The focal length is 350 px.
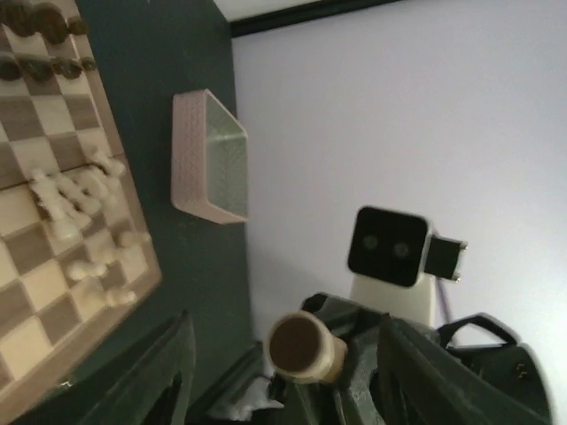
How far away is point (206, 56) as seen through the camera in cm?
63.7

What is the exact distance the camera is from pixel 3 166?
23.2cm

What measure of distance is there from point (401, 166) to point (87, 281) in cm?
62.3

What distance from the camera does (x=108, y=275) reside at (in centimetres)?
31.6

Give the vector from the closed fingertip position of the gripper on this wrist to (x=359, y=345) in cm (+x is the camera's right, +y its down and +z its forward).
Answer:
(2.5, 1.2, 2.4)

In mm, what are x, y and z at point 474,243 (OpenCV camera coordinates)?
(379, 58, 691)

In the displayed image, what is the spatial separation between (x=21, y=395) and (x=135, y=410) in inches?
9.51

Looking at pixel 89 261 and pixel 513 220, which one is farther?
pixel 513 220

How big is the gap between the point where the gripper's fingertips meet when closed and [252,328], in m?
0.674

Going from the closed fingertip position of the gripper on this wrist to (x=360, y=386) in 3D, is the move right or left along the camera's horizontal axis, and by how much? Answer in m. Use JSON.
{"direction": "right", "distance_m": 0.025}

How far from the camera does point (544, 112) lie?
665mm

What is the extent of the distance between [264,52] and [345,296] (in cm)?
58.8

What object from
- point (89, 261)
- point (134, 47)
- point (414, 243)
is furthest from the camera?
point (134, 47)

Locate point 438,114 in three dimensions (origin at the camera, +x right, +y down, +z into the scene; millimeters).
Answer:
(319, -208, 717)

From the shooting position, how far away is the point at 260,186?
2.609 ft

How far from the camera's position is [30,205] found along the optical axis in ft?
0.814

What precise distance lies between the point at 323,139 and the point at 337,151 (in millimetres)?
41

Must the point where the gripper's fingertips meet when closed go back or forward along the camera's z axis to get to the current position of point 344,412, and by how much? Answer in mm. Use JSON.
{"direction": "forward", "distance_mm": 23}

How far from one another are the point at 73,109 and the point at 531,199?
759 mm

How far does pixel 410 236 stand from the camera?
0.193m

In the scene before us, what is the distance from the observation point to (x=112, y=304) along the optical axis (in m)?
0.284

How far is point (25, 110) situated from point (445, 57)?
2.447ft

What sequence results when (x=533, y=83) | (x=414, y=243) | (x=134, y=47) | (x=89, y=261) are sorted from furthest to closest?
(x=533, y=83)
(x=134, y=47)
(x=89, y=261)
(x=414, y=243)

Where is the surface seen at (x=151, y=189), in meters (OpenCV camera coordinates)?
(-0.166, -0.032, 0.433)

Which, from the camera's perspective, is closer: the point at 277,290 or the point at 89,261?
the point at 89,261

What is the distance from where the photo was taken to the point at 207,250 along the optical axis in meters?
0.565
